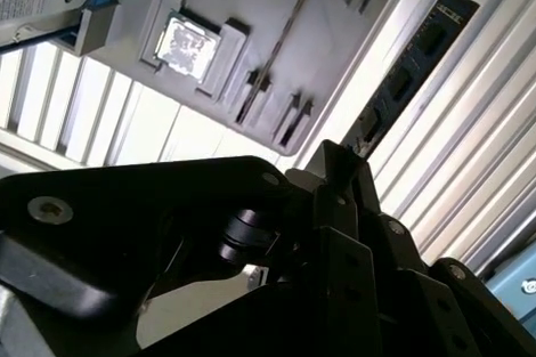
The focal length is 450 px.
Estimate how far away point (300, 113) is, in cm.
32.6
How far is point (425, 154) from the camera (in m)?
0.362
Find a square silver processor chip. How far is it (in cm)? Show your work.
Pixel: (188, 46)
Edges: (162, 36), (212, 59)
Apparent span = √((212 − 162)² + (59 − 36)²) = 55 px
Real span ≈ 3.7 cm
Depth = focal length × real span / apparent span = 450 × 3.7 / 55 = 30.3 cm
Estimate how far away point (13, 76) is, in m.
0.341
